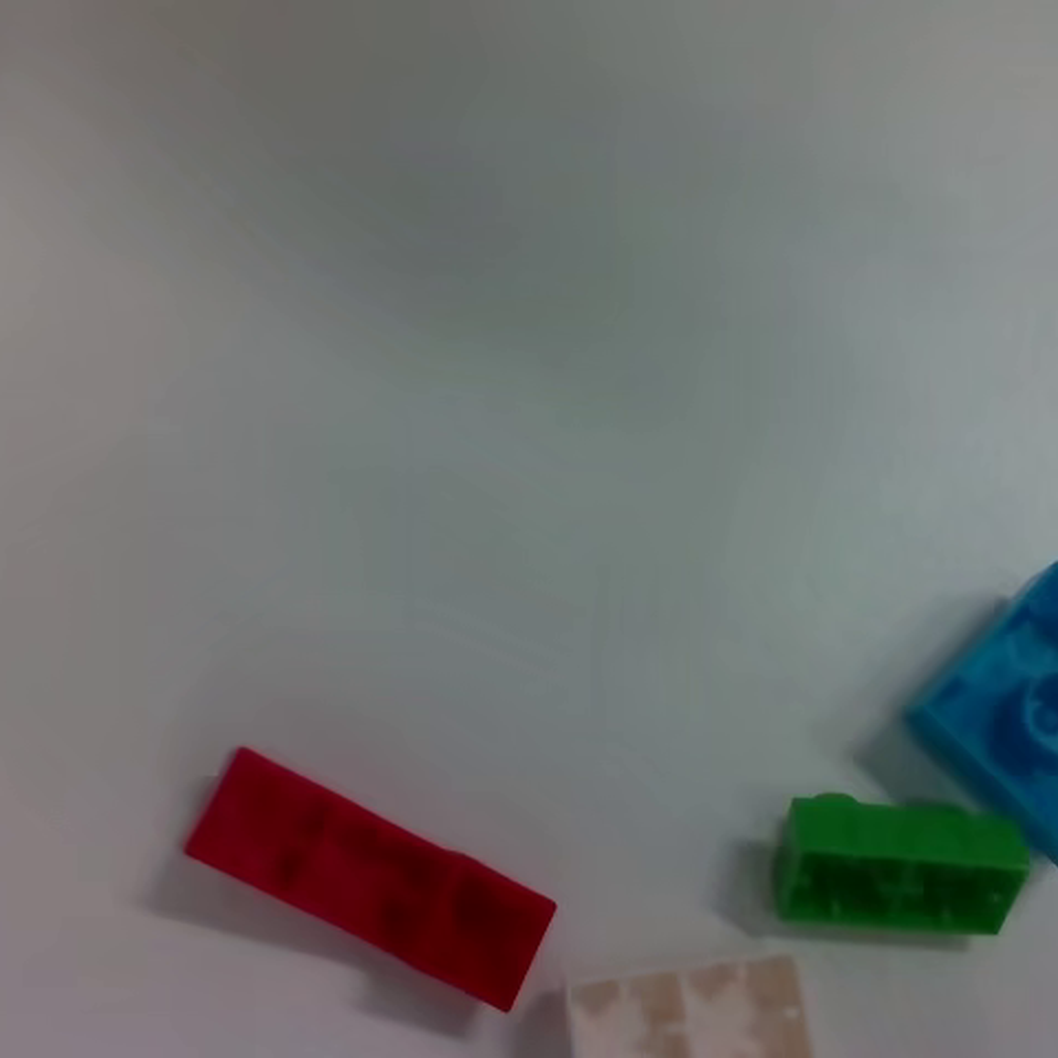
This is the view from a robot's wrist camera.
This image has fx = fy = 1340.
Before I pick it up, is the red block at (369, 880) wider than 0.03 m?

No.

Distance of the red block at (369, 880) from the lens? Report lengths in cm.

18 cm.

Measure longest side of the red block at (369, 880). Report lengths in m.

0.05 m.

